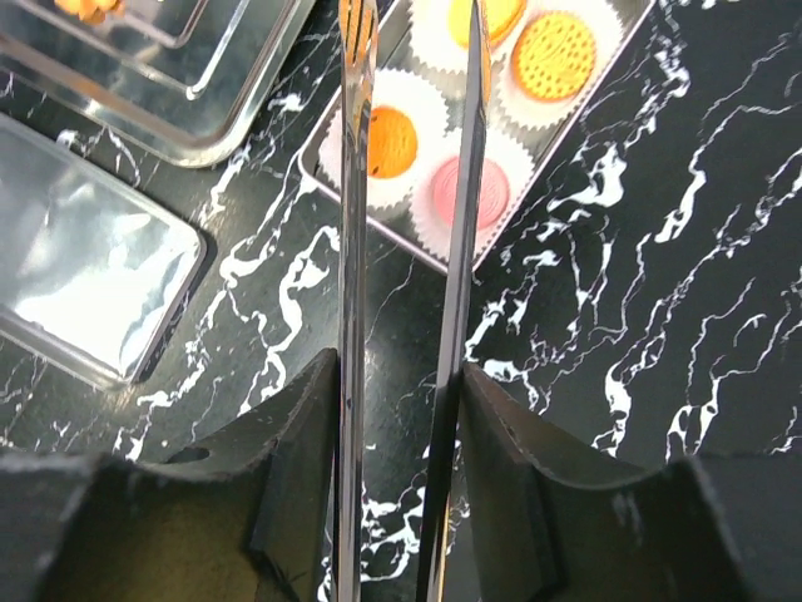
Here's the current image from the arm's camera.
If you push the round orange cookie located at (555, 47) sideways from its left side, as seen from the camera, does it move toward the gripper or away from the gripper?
away from the gripper
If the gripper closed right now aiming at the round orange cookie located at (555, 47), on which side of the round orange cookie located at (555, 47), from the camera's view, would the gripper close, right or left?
left
